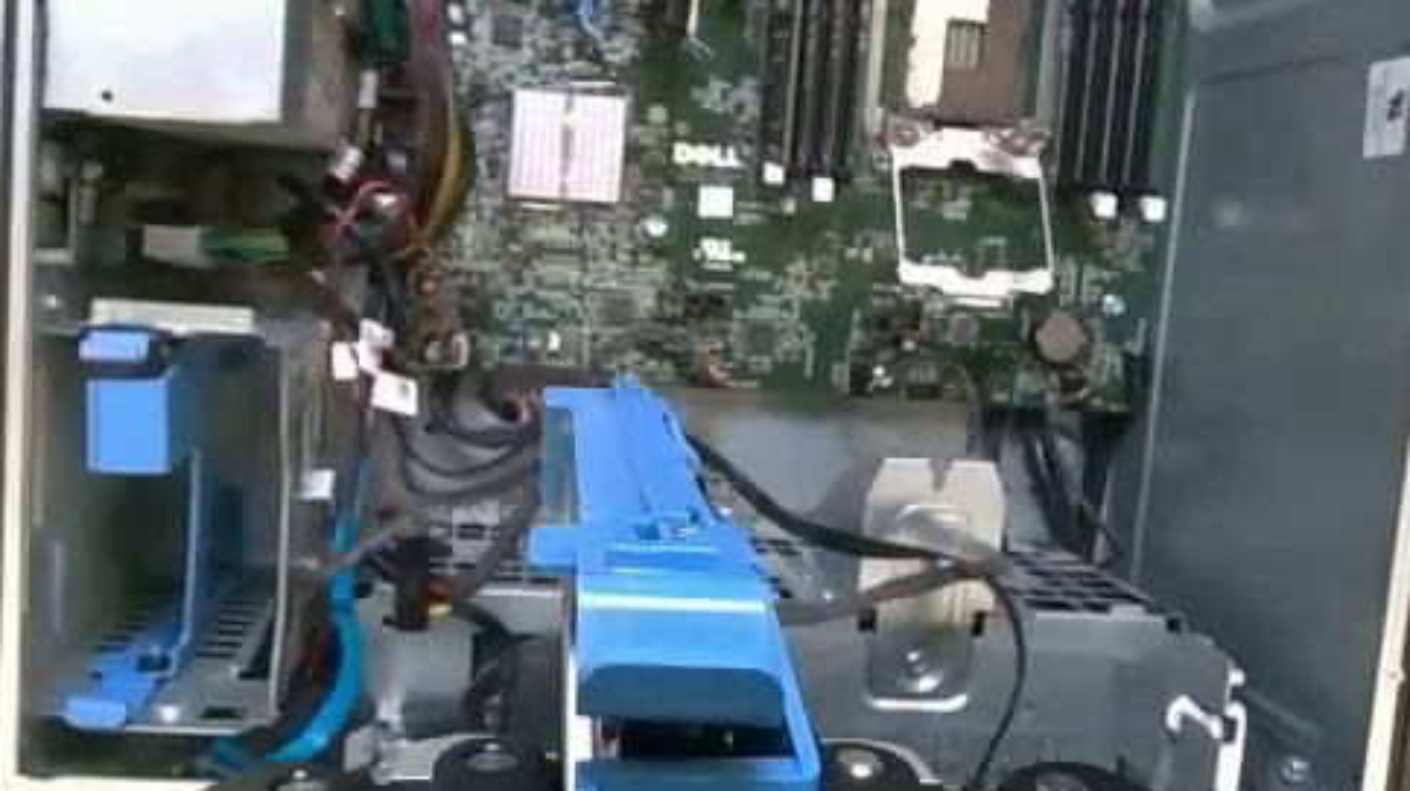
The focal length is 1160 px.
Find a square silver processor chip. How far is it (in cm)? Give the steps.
Location: (567, 129)
Edges: (512, 144), (623, 149)
Span in the image = sqrt((623 - 512)^2 + (149 - 144)^2) = 111 px
True span: about 4.4 cm
Distance = focal length * true span / span in the image = 1160 * 4.4 / 111 = 46.0 cm
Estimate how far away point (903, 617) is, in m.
0.399
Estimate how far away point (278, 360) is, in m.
0.353
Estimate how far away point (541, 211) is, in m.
0.465
